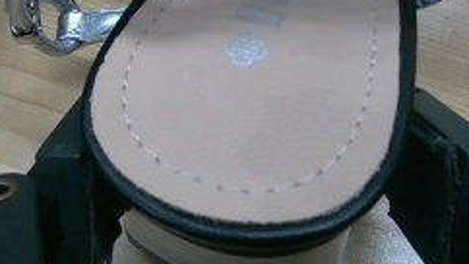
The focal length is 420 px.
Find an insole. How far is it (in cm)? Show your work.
Position in the image: (245, 88)
Edge pixels: (101, 64), (398, 64)
Apparent span = 398 - 101 = 297 px
Actual span ~ 5.2 cm
Distance from the camera = focal length * actual span / apparent span = 420 * 5.2 / 297 = 7.4 cm
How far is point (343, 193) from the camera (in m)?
0.06
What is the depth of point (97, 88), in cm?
7.3
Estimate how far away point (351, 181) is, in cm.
5.9
